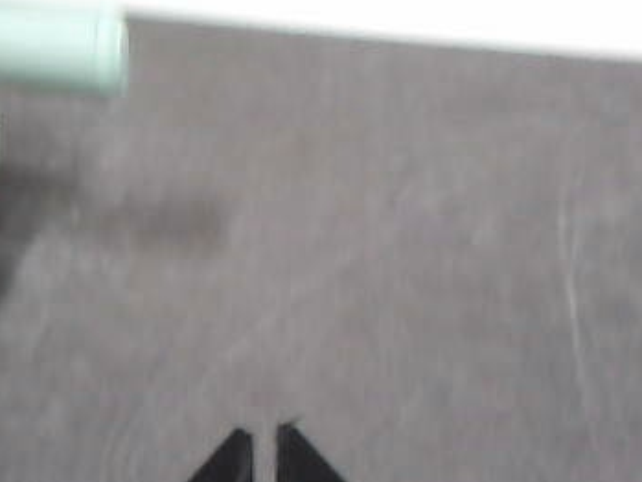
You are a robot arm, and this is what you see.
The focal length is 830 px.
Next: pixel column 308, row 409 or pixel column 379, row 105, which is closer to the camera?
Pixel column 308, row 409
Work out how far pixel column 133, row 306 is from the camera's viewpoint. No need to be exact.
35 centimeters
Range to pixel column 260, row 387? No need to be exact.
32 centimeters
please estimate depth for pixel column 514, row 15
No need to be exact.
71 centimeters
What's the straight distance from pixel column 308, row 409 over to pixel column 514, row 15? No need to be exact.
50 centimeters
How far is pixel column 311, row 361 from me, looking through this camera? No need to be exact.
33 centimeters
